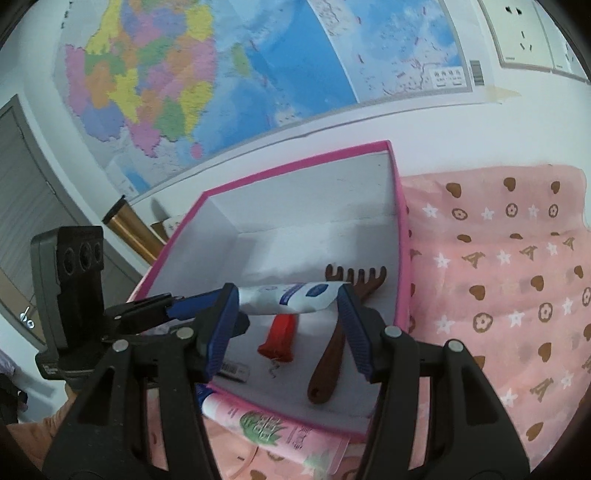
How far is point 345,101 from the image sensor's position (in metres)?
0.21

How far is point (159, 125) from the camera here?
0.34 m

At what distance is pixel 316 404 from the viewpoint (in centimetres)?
16.0

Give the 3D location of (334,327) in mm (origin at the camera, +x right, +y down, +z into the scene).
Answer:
(48, 96, 210)

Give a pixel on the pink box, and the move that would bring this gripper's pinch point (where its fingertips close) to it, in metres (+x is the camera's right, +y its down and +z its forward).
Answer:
[401, 236], offset (0.070, -0.033, -0.002)

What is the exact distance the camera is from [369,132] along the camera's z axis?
23.0 cm

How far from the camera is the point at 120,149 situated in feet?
1.45

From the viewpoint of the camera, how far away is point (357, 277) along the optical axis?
0.24 metres

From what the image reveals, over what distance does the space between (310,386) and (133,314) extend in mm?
166

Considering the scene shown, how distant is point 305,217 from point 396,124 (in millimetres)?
178

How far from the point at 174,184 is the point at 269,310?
1.416 feet

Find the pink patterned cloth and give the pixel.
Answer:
(499, 277)

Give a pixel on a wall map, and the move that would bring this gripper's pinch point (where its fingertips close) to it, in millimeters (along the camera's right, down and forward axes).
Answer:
[222,74], offset (-83, -239, 103)

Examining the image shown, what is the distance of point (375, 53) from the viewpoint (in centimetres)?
15.9

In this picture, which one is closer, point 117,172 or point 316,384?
point 316,384

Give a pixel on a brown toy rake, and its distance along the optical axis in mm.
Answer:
[328, 363], 177 mm

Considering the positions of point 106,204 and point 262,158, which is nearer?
point 262,158

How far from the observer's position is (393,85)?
17.7 cm

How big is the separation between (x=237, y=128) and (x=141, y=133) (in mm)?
250

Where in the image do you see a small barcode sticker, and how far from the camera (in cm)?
(233, 369), 21.2 cm

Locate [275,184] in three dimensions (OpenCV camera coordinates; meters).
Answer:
(-0.014, -0.062, 0.295)

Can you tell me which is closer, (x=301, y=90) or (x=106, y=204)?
(x=301, y=90)
